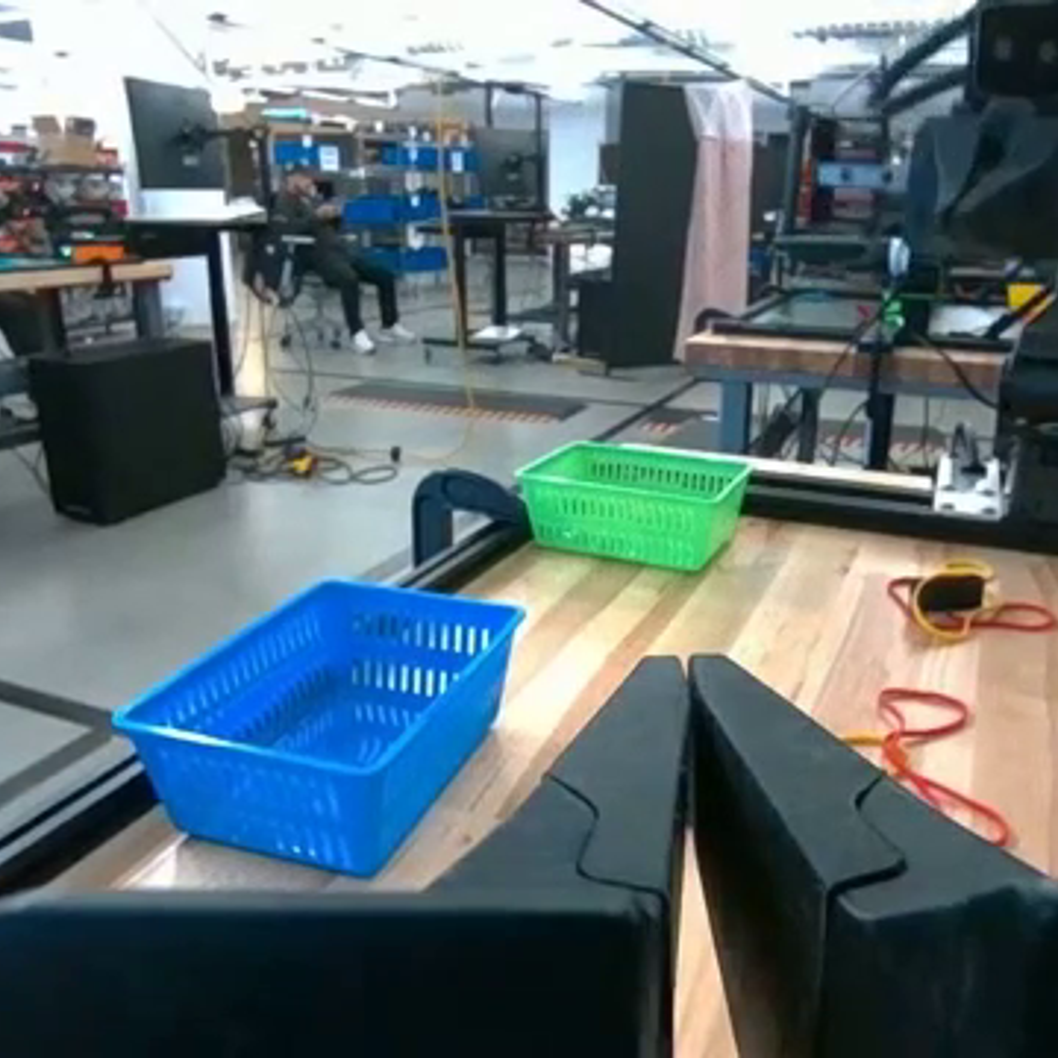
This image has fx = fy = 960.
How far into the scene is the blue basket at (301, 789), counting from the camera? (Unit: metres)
Estimated at 0.336 m.
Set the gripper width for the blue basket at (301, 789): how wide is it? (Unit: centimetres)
My estimate is 12.6 cm.
